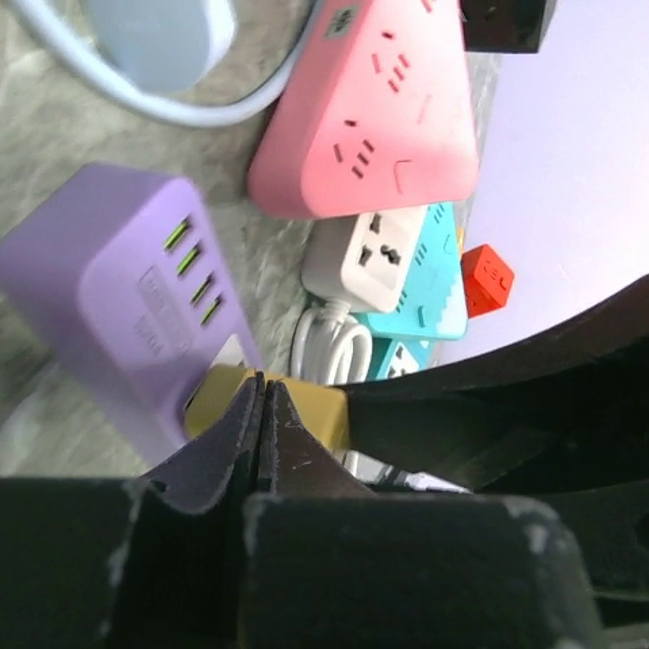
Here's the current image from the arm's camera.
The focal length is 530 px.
Reading this image like a line of Arabic text, which would you reach first, the purple strip at (115, 298) or the plug?
(a) the purple strip
(b) the plug
Answer: b
On the horizontal interval spanning the centers of the purple strip at (115, 298) and the plug, which end, left or right, is the purple strip at (115, 298) at?
(a) right
(b) left
Answer: b
Picture a shutter sliding down over the image from the top. Which gets covered first: the pink power strip at (372, 108) or the white adapter?
(a) the pink power strip
(b) the white adapter
Answer: a
Does reaching the purple strip at (115, 298) with the camera take a longer move than reaching the pink power strip at (372, 108)?
(a) no
(b) yes
Answer: a
